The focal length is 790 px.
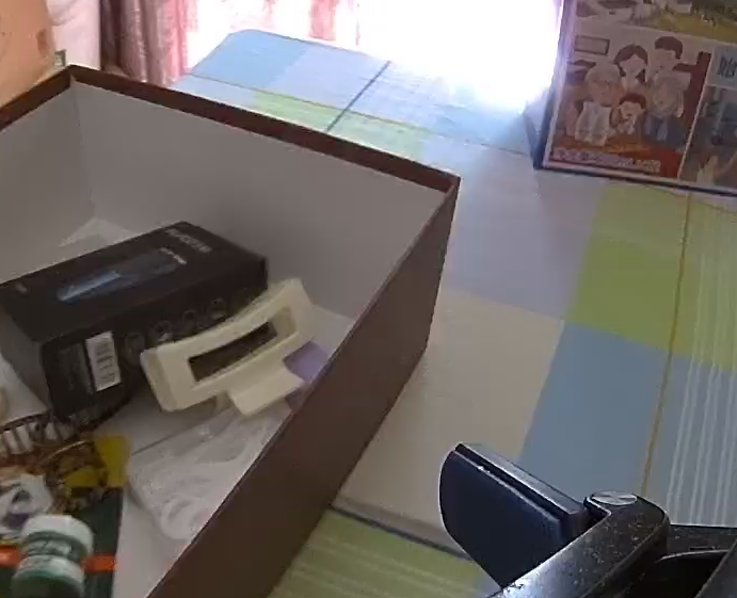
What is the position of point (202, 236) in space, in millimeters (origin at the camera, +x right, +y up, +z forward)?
(-89, 34, 424)

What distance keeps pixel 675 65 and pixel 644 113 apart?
44 millimetres

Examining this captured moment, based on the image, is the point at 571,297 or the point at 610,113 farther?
the point at 610,113

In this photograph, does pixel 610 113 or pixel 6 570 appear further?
pixel 610 113

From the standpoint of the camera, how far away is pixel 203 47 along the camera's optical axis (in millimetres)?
1651

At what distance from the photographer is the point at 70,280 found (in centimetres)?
38.2

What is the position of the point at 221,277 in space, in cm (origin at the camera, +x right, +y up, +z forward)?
(-7.2, 1.0, 39.1)

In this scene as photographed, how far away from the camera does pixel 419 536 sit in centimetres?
36.8

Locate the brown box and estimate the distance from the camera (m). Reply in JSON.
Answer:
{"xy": [407, 257], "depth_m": 0.331}

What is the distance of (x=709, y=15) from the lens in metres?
0.495

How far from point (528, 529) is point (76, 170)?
43.3 centimetres

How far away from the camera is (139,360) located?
0.369 metres

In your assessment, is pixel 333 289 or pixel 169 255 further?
pixel 333 289

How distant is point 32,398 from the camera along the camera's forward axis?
15.50 inches

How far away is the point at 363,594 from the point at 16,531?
0.535 ft

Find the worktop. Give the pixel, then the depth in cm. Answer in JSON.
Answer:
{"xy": [717, 374], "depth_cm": 45.7}

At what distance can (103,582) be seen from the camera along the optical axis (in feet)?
1.058

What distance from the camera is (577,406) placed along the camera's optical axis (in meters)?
0.433

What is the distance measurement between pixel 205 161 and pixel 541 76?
0.926 feet
